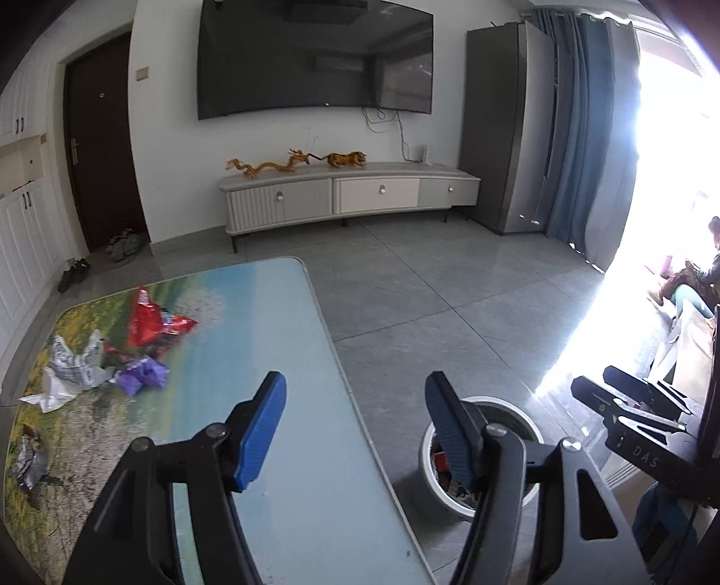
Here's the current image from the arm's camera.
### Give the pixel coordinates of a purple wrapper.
142,376

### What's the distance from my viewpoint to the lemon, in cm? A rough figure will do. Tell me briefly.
The camera can't see the lemon from here.

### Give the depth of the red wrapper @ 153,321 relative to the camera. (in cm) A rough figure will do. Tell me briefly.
It's roughly 27 cm from the lens.

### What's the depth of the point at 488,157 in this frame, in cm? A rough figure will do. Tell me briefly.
It's 170 cm away.

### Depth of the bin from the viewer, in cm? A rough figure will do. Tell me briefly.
I'd estimate 44 cm.

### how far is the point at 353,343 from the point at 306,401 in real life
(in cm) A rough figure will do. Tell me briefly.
Roughly 70 cm in a straight line.

